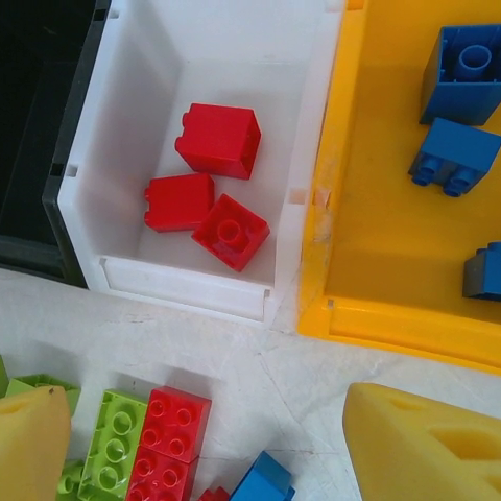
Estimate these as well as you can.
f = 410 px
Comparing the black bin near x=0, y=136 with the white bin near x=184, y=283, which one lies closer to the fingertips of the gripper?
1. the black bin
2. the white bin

2.

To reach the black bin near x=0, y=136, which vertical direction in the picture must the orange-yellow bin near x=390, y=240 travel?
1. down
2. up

2.

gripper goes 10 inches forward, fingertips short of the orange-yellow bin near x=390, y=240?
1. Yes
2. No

2.

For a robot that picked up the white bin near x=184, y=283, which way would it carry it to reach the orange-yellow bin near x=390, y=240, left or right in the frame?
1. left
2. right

2.

